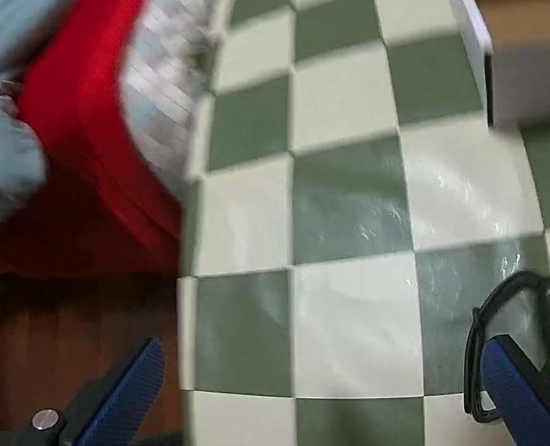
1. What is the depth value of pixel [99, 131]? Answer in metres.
approximately 0.377 metres
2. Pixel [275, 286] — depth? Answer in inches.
approximately 9.5 inches
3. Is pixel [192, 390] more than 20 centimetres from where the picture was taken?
yes
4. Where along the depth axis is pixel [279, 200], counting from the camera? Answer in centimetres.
approximately 26.0 centimetres
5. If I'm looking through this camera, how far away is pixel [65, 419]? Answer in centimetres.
approximately 7.0 centimetres
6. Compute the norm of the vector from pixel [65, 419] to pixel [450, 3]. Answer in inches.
approximately 12.9 inches
